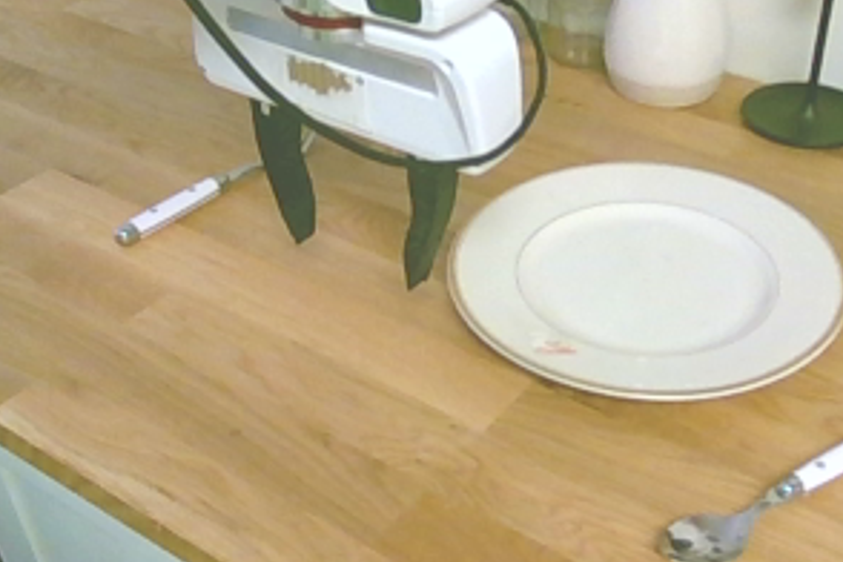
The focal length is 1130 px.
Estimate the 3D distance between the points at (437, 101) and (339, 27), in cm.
6.0
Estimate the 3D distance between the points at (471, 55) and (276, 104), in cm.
15.3
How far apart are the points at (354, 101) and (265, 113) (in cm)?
8.0
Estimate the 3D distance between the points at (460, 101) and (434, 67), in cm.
2.2
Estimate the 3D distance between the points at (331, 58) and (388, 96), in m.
0.038
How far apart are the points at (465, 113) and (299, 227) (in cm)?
17.9
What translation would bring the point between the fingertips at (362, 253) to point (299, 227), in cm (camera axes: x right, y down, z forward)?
-3.9, -1.6, 0.3
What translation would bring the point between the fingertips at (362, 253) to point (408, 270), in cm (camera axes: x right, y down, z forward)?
3.1, 1.2, -3.2
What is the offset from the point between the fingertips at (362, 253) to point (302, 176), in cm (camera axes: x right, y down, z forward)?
-3.4, -4.5, -1.2
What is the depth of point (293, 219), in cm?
68.3
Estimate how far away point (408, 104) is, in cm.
57.2
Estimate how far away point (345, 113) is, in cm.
60.0
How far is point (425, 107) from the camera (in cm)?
56.7
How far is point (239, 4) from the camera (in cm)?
60.4
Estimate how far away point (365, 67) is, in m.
0.575
